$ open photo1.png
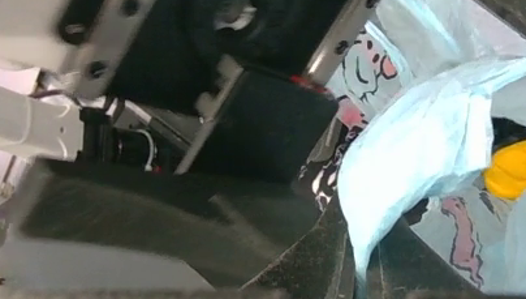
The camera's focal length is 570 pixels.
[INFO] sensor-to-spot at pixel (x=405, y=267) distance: 8.7 centimetres
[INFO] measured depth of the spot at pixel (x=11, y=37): 15.1 centimetres
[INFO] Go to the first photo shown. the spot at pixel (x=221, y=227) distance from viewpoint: 17.1 centimetres
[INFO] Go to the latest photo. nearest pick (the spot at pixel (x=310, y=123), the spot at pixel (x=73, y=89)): The spot at pixel (x=73, y=89)
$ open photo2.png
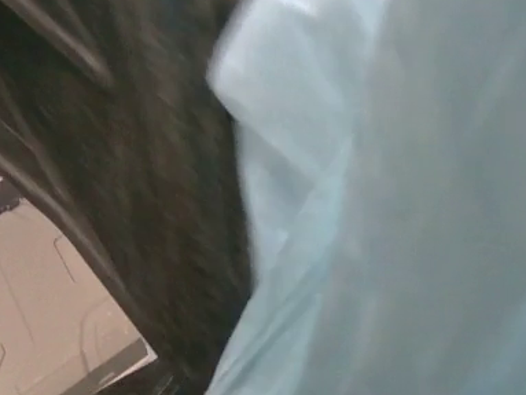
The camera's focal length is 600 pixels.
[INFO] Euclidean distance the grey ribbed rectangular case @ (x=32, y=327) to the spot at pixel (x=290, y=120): 26.2 centimetres
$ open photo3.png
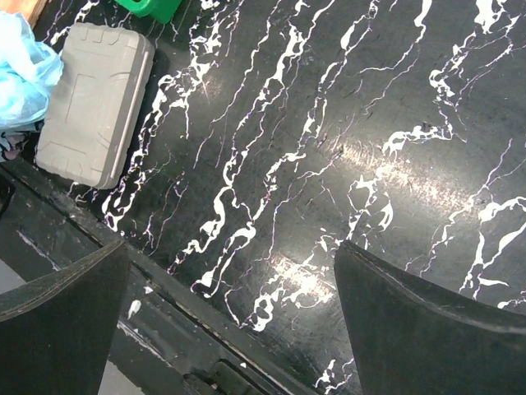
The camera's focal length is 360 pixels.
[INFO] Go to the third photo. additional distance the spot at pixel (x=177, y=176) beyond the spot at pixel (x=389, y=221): 7.1 centimetres
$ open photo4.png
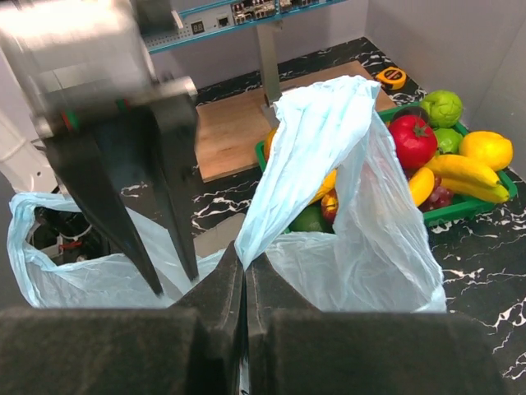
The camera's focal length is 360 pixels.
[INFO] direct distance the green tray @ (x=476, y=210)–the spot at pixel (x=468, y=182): 6.2 centimetres
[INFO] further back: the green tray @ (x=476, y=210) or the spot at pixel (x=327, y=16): The spot at pixel (x=327, y=16)
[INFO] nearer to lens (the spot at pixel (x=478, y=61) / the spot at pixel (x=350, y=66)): The spot at pixel (x=478, y=61)
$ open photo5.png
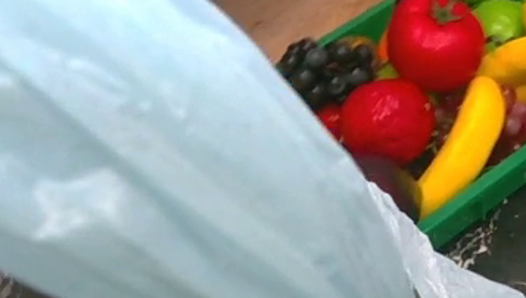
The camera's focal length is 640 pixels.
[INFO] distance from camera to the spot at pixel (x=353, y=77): 53.4 centimetres
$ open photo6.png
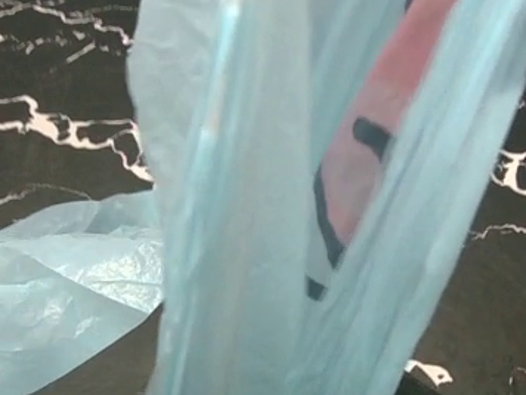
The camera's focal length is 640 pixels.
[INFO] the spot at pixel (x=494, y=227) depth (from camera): 29.6 centimetres
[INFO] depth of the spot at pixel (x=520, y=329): 26.9 centimetres
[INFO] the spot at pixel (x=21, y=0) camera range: 34.4 centimetres
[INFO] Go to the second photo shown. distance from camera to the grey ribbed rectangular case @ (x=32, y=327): 29.4 centimetres
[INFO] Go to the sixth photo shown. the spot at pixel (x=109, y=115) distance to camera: 30.9 centimetres
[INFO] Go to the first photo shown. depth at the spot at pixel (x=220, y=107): 18.4 centimetres
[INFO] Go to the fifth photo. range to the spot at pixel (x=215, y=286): 7.2 centimetres
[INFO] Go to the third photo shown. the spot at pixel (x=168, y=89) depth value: 45.3 centimetres
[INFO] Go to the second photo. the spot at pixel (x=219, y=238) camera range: 6.3 centimetres
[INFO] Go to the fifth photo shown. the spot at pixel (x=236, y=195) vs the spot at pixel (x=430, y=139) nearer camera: The spot at pixel (x=236, y=195)
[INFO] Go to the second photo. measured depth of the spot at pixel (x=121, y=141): 6.4 centimetres
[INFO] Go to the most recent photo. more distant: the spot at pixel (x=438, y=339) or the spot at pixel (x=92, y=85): The spot at pixel (x=92, y=85)
